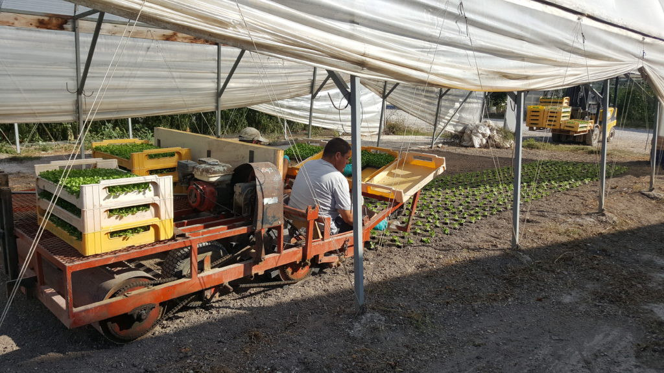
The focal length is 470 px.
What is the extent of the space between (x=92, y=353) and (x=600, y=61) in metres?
7.62

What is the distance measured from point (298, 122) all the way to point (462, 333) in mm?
16899

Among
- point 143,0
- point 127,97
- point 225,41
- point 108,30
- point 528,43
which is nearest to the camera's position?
point 143,0

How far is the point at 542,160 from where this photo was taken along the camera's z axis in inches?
638

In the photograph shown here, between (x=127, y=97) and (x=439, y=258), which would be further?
(x=127, y=97)

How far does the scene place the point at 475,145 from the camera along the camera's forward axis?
788 inches

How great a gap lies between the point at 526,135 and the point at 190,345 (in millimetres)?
24524

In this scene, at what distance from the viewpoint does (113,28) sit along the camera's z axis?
26.4 feet

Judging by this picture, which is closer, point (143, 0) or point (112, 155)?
point (143, 0)

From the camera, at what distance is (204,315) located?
4.80 metres

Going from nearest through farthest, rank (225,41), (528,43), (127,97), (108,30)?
(225,41) → (528,43) → (108,30) → (127,97)

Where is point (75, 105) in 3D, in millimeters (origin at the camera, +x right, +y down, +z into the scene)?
(-4829, -1532, 8938)

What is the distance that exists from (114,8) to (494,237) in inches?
253

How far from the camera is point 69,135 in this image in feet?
53.1

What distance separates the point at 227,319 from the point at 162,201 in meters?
1.39

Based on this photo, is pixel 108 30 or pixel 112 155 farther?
pixel 108 30

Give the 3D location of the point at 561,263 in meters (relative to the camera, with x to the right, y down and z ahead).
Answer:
(3.20, 1.07, 6.61)

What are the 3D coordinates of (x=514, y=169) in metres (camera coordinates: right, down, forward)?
(2.54, -0.24, 6.60)

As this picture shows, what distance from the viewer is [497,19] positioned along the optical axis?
562 centimetres

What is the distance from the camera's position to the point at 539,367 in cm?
406

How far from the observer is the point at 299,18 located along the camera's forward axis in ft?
12.8

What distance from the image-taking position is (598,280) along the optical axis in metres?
6.05

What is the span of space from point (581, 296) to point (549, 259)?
1.21 metres
